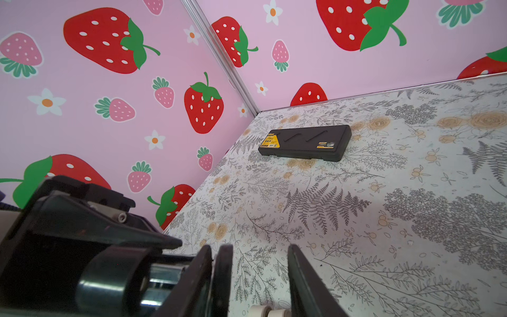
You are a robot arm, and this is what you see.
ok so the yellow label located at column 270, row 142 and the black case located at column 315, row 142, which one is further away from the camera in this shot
the yellow label
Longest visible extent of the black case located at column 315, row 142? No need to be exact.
24 cm
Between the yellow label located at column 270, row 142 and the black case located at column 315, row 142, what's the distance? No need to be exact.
15 cm
